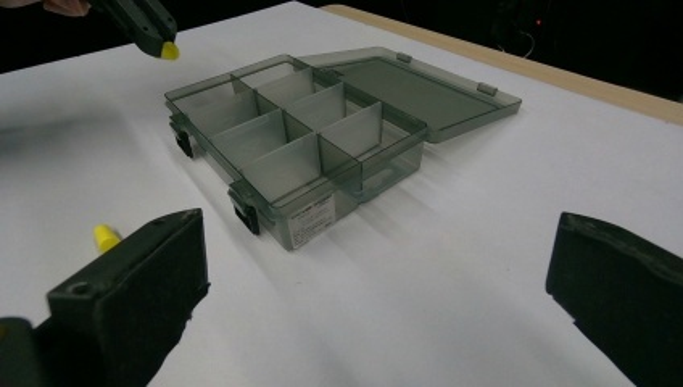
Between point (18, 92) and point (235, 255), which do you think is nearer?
point (235, 255)

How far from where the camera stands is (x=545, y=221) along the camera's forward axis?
23.4cm

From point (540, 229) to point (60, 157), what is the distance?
0.411 metres

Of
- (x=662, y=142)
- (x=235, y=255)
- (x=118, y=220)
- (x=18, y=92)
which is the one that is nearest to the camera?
(x=235, y=255)

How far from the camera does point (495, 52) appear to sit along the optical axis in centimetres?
45.6

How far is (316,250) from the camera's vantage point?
227 millimetres

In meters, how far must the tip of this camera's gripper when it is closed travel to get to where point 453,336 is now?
0.108

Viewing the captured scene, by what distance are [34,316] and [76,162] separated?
0.166 meters

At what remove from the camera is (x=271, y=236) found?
23.8 cm

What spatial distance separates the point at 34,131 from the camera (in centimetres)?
36.7

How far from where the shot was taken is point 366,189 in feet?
0.810

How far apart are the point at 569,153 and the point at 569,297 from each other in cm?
24.5

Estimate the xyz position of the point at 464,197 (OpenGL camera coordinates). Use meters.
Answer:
(0.090, -0.003, -0.255)

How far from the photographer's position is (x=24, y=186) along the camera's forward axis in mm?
297

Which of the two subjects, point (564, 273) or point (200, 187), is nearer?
point (564, 273)

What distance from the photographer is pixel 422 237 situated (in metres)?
0.230

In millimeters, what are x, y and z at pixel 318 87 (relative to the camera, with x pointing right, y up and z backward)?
(-22, 103, -342)

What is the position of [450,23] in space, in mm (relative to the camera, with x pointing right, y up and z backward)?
(456, 708, -1453)

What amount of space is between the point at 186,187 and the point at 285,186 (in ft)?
0.290

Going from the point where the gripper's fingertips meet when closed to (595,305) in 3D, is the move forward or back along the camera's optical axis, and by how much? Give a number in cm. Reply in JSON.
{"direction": "back", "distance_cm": 3.4}

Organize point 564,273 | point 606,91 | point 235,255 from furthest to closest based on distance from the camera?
point 606,91 > point 235,255 > point 564,273

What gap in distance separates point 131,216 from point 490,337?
25.3cm

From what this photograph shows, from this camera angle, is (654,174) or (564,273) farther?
(654,174)

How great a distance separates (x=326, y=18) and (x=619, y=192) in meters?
0.494

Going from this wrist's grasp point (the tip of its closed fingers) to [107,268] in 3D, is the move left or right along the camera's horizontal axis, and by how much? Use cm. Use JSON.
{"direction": "left", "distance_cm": 4.9}

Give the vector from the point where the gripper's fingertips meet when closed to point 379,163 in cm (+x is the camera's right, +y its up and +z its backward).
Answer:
(1.7, 2.6, -11.9)

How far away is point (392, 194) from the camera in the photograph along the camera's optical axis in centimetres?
26.3
